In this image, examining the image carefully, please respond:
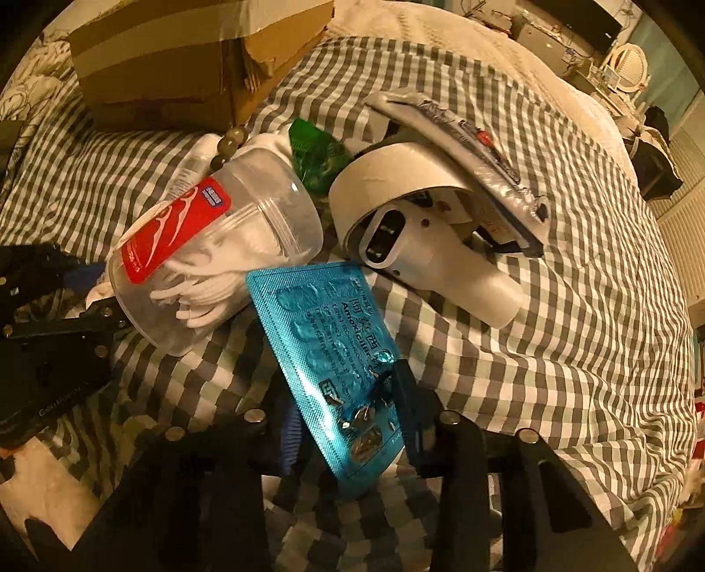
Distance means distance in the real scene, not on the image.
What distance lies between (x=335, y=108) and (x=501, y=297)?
0.209 metres

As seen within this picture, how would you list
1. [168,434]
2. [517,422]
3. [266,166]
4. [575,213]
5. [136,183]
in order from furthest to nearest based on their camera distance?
[575,213] > [136,183] > [517,422] > [266,166] > [168,434]

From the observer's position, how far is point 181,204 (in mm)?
83

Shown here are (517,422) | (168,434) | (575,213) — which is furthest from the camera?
(575,213)

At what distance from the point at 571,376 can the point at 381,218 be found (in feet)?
0.536

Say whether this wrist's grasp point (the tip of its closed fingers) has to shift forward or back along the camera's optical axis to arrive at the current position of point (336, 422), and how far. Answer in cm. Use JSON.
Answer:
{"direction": "back", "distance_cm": 3.8}

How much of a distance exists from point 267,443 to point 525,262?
19.2cm

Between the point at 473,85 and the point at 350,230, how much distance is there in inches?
11.18

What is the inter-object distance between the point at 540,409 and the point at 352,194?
0.523 ft

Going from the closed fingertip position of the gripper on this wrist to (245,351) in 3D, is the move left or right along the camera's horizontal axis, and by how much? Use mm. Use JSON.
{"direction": "left", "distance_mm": 52}

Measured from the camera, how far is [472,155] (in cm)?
10.5

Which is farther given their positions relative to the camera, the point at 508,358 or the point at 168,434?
the point at 508,358

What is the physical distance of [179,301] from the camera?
8.5 cm

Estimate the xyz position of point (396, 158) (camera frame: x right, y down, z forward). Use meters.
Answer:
(0.019, -0.059, 0.107)

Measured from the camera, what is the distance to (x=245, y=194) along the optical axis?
90 mm

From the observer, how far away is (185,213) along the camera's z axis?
82 mm

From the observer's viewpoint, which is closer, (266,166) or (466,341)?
(266,166)

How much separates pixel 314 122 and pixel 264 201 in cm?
17.0

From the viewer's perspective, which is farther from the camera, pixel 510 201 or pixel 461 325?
pixel 461 325

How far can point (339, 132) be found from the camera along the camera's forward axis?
20.4cm

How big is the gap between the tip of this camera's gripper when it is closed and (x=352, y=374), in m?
0.027

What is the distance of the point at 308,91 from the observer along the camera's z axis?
0.717ft

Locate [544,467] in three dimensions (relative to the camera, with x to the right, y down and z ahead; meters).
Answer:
(0.055, 0.049, 0.051)

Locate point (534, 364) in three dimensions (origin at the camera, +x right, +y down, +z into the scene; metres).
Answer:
(0.112, 0.043, 0.136)

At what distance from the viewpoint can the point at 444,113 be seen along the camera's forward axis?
123mm

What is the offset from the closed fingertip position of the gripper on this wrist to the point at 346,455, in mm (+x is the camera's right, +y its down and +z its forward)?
(-3, 24, -40)

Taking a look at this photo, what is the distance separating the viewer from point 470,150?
0.107m
